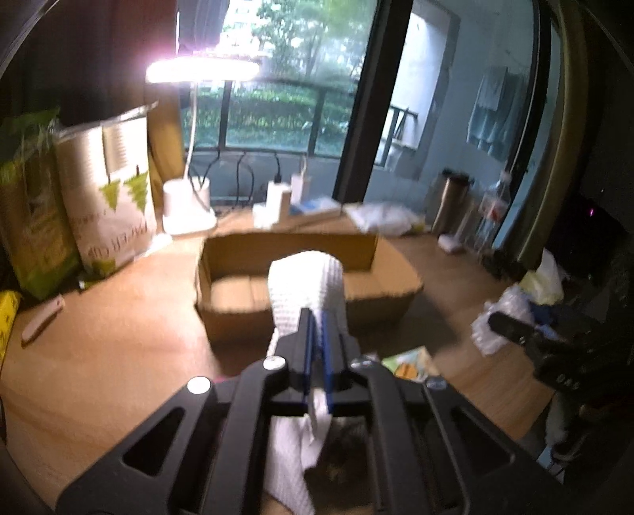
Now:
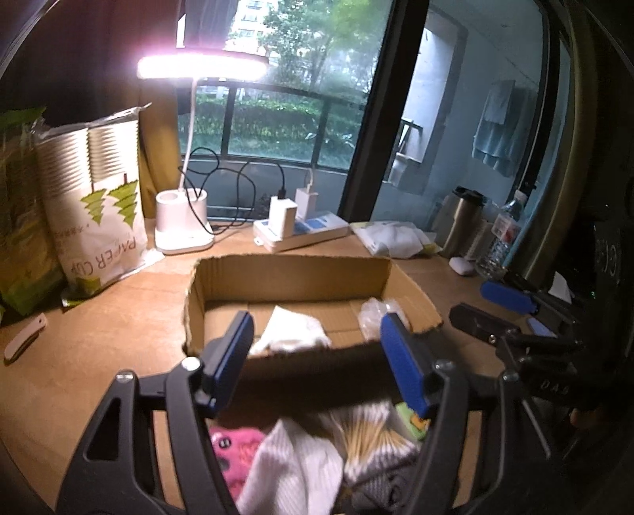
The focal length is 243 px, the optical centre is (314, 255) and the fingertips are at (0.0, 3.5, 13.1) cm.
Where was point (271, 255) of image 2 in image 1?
[269, 233]
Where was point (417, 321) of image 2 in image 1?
[400, 287]
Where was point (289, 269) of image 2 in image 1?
[285, 246]
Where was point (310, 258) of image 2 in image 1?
[303, 235]
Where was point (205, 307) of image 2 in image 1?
[211, 278]
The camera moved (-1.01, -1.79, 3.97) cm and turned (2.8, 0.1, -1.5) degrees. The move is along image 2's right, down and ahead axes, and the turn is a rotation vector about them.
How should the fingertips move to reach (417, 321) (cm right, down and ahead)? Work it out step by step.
Match in image 1: (400, 287)
Lens distortion: too large to triangulate
Depth ~ 27.8 cm
Right of the camera ~ 13.0 cm
Down from the camera ~ 8.3 cm
From the fingertips = (right, down, depth) - fingertips = (13.0, 8.3, 27.8) - (0.0, 3.5, 13.1) = (13.0, 4.8, 14.7) cm
Would the fingertips close on that exact spot? no
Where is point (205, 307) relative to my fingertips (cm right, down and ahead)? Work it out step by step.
Match in image 1: (211, 278)
Lens distortion: too large to triangulate
Depth ~ 26.6 cm
Right of the camera ~ -13.1 cm
Down from the camera ~ 6.2 cm
From the fingertips = (right, down, depth) - fingertips = (-13.1, 6.2, 26.6) - (0.0, 3.5, 13.1) = (-13.1, 2.7, 13.5) cm
Would the fingertips close on that exact spot? no
